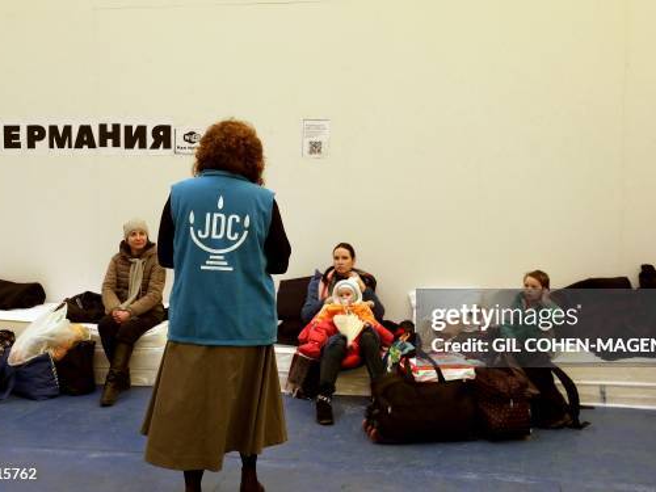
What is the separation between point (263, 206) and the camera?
254 cm

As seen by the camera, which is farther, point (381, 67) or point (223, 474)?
point (381, 67)

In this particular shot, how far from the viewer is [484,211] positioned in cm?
505

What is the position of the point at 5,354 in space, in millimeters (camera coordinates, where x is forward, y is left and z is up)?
(4434, 2037, -689)

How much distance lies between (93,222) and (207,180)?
3.29 metres

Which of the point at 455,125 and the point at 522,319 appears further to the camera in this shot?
the point at 455,125

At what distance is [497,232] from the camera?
5.05m

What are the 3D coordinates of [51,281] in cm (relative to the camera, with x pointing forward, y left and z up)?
(558, 220, -28)

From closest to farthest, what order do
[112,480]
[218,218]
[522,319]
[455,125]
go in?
[218,218] → [112,480] → [522,319] → [455,125]

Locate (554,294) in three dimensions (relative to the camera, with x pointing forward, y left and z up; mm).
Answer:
(4828, -1588, -340)

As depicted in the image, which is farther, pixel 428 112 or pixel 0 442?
pixel 428 112

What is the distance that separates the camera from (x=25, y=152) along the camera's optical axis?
5529 millimetres

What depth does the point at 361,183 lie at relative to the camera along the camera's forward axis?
516 cm

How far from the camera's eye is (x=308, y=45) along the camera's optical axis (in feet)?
16.9

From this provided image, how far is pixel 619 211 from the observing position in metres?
4.91

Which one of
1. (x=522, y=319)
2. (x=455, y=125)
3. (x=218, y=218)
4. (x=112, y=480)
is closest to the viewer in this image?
(x=218, y=218)

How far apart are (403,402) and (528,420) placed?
0.67m

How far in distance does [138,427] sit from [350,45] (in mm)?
3025

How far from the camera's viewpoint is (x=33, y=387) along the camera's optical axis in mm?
4316

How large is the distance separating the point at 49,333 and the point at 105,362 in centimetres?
44

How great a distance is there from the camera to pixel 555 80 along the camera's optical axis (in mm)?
4898

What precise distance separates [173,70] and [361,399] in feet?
9.33

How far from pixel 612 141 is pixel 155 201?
3.41m
